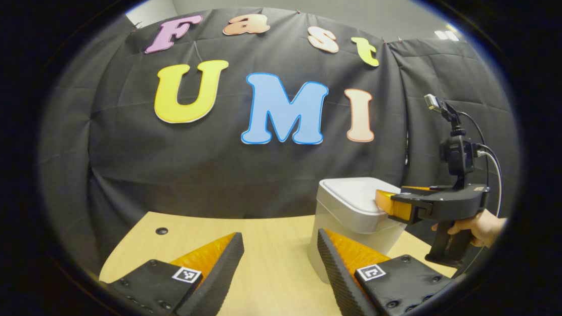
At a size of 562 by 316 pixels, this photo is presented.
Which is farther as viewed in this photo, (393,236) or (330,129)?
(330,129)

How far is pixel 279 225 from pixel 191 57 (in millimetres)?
910

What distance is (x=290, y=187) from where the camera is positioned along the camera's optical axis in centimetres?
68.8

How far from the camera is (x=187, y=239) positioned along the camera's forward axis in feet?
1.450

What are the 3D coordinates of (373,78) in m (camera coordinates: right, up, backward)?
(0.495, 0.481, -0.660)

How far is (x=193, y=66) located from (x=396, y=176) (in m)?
1.218

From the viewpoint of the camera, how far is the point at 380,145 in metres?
0.716

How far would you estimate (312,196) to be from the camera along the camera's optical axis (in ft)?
2.363

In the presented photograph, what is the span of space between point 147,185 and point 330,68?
3.350 ft

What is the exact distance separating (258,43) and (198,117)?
0.454 meters

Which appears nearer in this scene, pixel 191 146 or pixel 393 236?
pixel 393 236

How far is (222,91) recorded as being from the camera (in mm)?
552

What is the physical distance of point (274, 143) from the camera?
25.10 inches

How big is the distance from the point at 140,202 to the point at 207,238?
43.4 centimetres

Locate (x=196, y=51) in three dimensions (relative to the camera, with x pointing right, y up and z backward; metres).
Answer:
(-0.361, 0.535, -0.484)

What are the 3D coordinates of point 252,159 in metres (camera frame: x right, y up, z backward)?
(-0.111, -0.004, -0.630)

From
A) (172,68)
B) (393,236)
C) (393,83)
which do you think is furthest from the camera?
(393,83)

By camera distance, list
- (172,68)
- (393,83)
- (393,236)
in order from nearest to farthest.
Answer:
1. (393,236)
2. (172,68)
3. (393,83)

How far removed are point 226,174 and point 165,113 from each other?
0.394 m

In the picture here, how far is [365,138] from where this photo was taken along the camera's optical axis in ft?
2.229

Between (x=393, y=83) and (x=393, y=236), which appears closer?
(x=393, y=236)

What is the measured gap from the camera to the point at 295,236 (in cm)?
54.7

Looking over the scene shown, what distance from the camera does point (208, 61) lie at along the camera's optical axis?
50.9 cm
